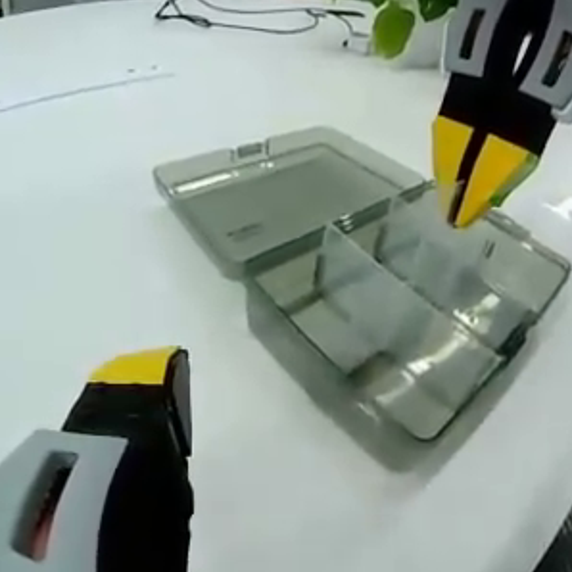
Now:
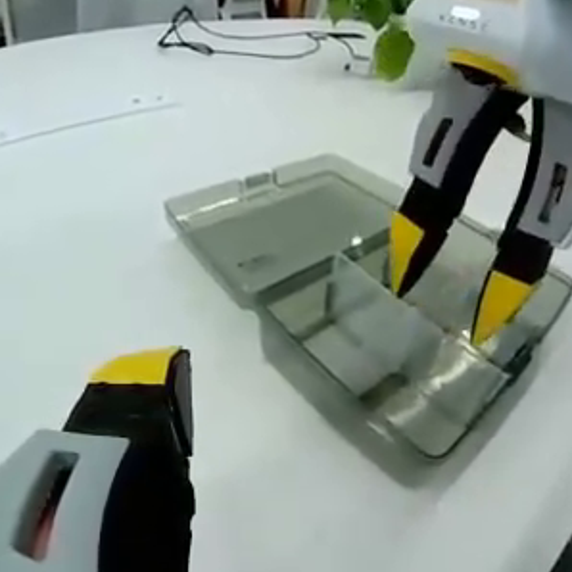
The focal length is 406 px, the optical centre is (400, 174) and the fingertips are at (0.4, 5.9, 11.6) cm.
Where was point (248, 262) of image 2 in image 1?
[237, 231]
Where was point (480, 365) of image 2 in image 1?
[472, 346]
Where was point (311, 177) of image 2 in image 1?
[305, 149]
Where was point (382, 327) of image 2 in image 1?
[372, 302]
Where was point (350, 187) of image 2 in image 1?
[343, 160]
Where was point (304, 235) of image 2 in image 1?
[295, 207]
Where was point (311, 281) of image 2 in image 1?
[301, 252]
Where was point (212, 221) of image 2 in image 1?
[202, 191]
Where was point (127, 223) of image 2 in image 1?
[117, 192]
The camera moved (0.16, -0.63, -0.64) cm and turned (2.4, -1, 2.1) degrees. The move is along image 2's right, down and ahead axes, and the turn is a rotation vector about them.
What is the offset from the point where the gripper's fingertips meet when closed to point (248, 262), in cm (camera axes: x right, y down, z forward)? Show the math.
In image 1: (237, 231)
Lens distortion: too large to triangulate
Depth by eye ≈ 22.3 cm
Right of the camera ≈ -9.0 cm
Down from the camera ≈ 5.2 cm
From the fingertips = (right, down, depth) - fingertips = (-9.0, 5.2, 22.3) - (0.4, 5.9, 11.6) = (-9.4, -0.7, 10.7) cm
Between the fingers? no
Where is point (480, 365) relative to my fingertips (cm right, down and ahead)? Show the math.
In image 1: (472, 346)
Lens distortion: too large to triangulate
Depth by eye ≈ 16.5 cm
Right of the camera ≈ 3.6 cm
Down from the camera ≈ 8.6 cm
From the fingertips = (right, down, depth) - fingertips = (3.6, 8.6, 16.5) - (0.4, 5.9, 11.6) = (3.2, 2.7, 4.9) cm
Between the fingers? no
